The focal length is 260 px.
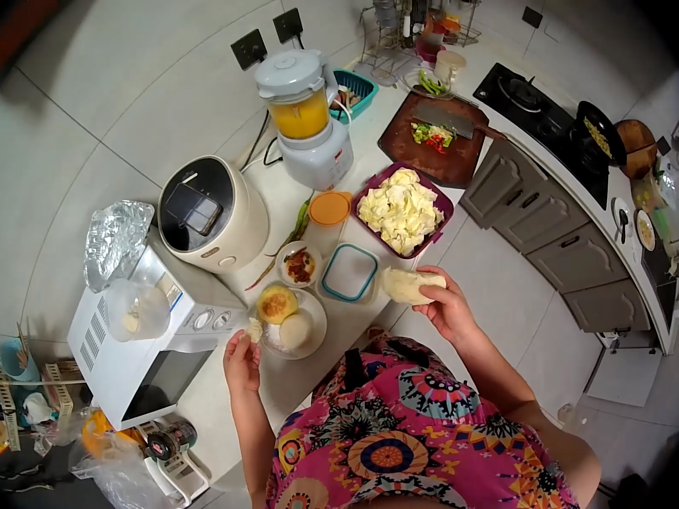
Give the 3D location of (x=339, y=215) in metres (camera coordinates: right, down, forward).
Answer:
(0.001, -0.100, 0.666)

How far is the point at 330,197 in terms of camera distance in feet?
2.215

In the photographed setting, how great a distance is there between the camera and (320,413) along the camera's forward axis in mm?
297

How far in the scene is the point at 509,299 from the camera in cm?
131.1

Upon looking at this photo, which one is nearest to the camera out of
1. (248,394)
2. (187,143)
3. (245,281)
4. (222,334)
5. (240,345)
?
(248,394)

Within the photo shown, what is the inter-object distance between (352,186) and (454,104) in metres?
0.518

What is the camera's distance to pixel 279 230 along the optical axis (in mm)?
687

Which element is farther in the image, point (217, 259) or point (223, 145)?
point (223, 145)

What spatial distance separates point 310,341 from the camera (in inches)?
22.97

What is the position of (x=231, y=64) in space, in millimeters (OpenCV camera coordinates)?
(-248, -452, 457)

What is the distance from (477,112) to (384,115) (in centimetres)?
36.6

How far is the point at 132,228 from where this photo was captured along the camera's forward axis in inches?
17.40

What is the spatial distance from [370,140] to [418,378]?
2.244 feet

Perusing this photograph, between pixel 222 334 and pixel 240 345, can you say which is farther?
pixel 222 334

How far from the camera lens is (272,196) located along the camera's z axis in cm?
72.3

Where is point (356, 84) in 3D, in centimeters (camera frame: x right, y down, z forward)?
(6.8, -60.4, 78.8)

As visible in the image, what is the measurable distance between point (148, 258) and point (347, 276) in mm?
444

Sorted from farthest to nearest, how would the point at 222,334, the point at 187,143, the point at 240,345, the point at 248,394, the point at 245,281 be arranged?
1. the point at 245,281
2. the point at 222,334
3. the point at 187,143
4. the point at 240,345
5. the point at 248,394

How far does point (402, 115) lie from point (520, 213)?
79.4cm

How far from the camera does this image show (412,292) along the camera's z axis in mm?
361

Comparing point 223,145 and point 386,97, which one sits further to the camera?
point 386,97

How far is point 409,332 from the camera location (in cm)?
123.9

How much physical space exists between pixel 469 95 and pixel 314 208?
0.754 metres
